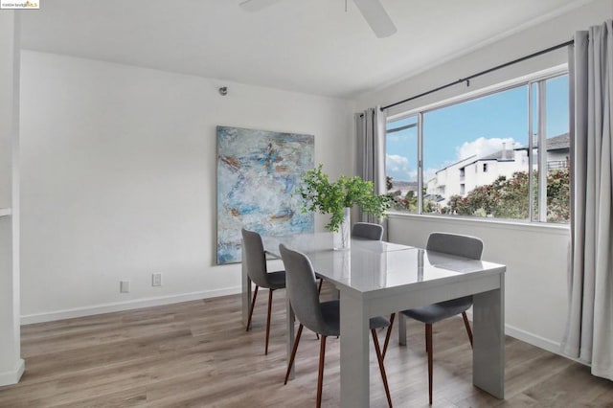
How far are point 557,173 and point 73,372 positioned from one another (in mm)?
3763

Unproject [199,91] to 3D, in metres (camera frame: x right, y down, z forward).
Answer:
(-1.18, -1.25, 3.63)

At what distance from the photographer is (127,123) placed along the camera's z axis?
3299mm

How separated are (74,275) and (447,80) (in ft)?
13.4

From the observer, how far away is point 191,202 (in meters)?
3.61

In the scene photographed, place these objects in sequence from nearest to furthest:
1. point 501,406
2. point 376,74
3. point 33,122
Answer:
1. point 501,406
2. point 33,122
3. point 376,74

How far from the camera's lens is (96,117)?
10.4ft

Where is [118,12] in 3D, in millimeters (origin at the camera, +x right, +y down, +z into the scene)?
(-1356, -1377, 2355)

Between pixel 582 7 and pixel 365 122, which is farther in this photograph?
pixel 365 122

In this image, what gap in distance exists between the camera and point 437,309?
1.99 meters

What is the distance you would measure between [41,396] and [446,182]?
368cm

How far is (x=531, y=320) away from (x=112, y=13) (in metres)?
3.93

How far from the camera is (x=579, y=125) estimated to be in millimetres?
2178

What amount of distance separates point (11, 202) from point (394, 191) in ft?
12.0

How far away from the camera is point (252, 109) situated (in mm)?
3898

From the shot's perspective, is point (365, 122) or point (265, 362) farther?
point (365, 122)

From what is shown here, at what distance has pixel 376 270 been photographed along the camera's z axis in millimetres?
1741

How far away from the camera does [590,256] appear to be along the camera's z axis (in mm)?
2113

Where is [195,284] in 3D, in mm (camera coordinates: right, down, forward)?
(-1230, 900, 3635)

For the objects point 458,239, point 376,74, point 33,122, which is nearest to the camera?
point 458,239

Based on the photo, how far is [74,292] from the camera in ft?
10.2

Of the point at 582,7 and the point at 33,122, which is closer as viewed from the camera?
the point at 582,7

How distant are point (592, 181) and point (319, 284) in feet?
7.77
